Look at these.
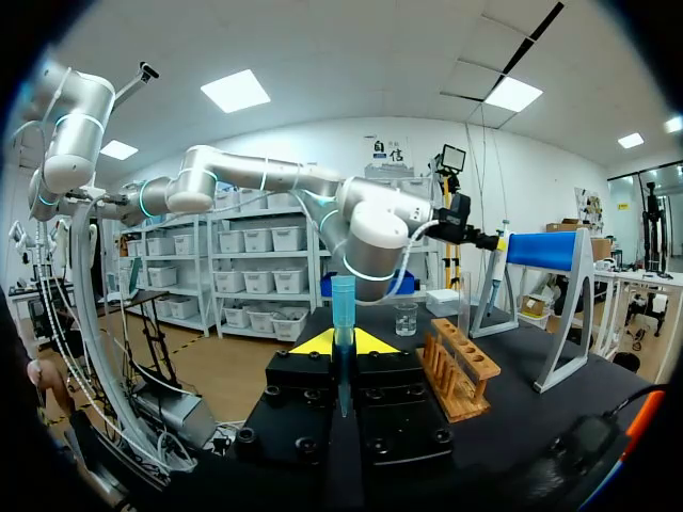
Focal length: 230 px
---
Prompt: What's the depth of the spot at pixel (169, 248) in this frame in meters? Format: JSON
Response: {"answer_m": 2.3}

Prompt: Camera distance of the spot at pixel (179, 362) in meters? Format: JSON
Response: {"answer_m": 1.5}

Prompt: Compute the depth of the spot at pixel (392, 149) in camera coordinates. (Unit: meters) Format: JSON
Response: {"answer_m": 2.5}

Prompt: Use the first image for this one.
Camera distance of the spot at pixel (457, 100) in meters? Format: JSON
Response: {"answer_m": 2.0}

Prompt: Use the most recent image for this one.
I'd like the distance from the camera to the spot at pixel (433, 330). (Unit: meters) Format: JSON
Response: {"answer_m": 0.6}

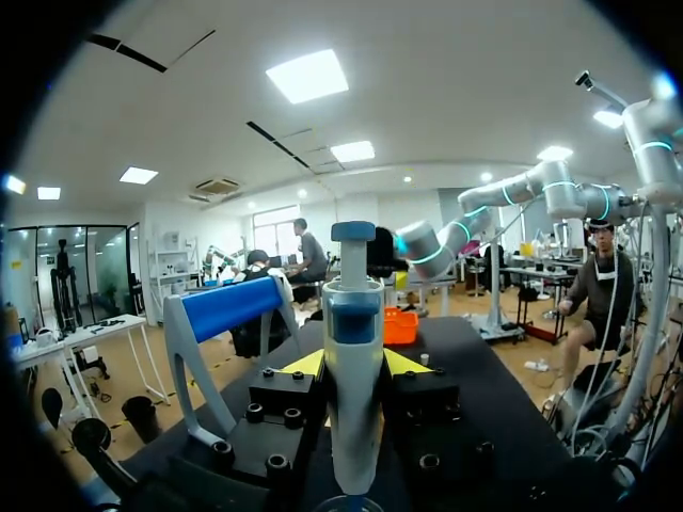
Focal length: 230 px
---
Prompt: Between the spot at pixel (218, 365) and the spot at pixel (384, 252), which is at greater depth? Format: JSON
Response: {"answer": "spot at pixel (218, 365)"}

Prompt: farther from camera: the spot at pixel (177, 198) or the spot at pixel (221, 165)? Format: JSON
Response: {"answer": "spot at pixel (177, 198)"}

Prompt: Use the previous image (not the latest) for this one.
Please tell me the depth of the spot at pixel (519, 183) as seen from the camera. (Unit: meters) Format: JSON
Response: {"answer_m": 2.4}

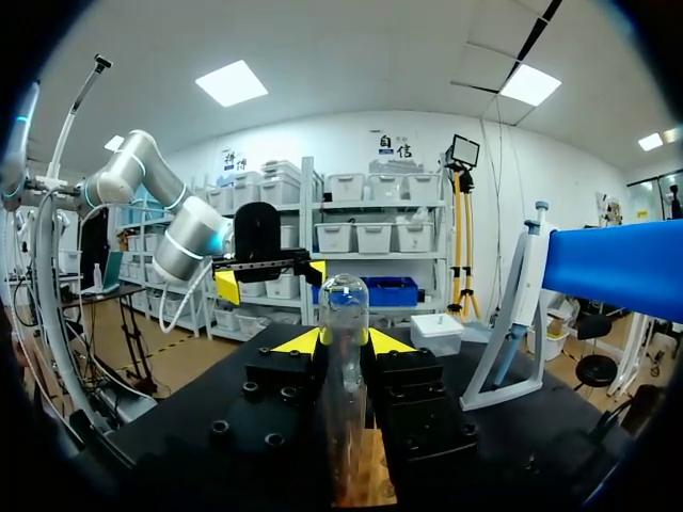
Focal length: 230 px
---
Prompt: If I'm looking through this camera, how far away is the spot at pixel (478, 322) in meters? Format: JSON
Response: {"answer_m": 0.5}

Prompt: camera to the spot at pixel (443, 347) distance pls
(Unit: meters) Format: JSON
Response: {"answer_m": 0.4}

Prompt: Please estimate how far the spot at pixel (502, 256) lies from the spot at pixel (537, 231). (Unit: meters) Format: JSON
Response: {"answer_m": 2.5}

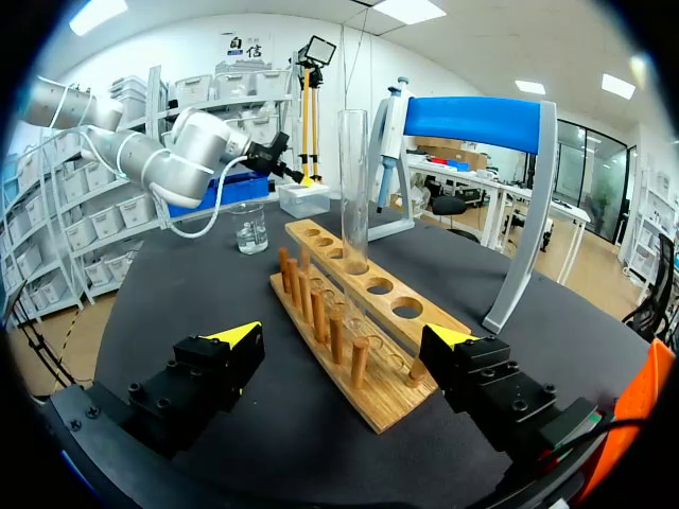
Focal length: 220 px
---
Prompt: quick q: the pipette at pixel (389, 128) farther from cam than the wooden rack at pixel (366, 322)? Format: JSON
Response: {"answer": true}

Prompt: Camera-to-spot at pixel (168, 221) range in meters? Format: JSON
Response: {"answer_m": 1.2}

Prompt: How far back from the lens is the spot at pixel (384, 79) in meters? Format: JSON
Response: {"answer_m": 2.4}

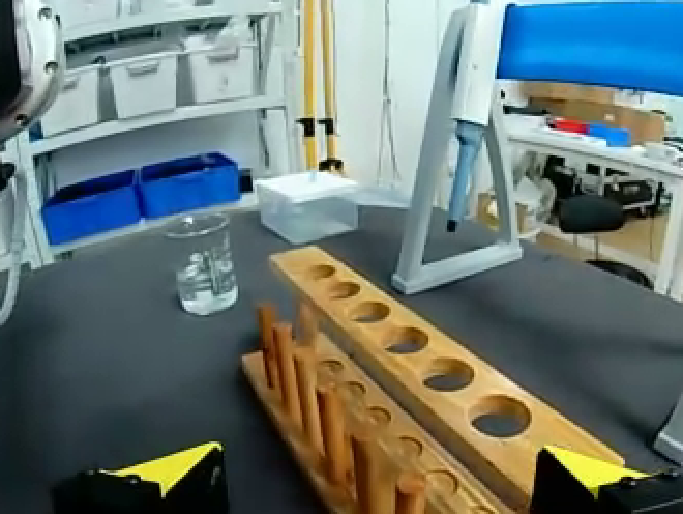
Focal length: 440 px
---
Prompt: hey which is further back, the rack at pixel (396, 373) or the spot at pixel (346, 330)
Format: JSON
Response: {"answer": "spot at pixel (346, 330)"}

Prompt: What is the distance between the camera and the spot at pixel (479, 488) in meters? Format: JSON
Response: {"answer_m": 0.2}

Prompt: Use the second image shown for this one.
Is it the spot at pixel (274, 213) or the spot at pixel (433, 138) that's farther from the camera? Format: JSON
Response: {"answer": "spot at pixel (274, 213)"}

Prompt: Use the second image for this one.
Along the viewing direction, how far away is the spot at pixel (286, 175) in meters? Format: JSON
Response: {"answer_m": 3.9}

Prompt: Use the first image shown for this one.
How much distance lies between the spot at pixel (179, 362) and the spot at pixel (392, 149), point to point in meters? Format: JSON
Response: {"answer_m": 3.3}

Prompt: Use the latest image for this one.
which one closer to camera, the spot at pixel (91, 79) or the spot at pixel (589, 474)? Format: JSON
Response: {"answer": "spot at pixel (589, 474)"}

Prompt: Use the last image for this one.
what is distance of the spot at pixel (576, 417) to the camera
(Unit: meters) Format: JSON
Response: {"answer_m": 0.2}

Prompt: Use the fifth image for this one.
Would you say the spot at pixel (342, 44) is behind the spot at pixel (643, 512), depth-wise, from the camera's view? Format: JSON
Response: {"answer": true}

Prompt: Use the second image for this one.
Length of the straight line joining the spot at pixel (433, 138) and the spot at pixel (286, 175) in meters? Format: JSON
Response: {"answer_m": 2.7}

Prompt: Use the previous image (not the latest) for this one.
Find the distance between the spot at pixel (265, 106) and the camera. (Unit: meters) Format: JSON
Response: {"answer_m": 1.3}

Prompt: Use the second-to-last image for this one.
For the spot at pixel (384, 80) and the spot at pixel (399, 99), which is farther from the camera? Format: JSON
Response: {"answer": "spot at pixel (384, 80)"}

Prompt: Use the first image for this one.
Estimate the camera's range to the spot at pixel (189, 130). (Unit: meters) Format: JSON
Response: {"answer_m": 2.2}

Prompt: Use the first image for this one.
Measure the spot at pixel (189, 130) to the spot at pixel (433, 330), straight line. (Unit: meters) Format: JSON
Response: {"answer_m": 3.5}

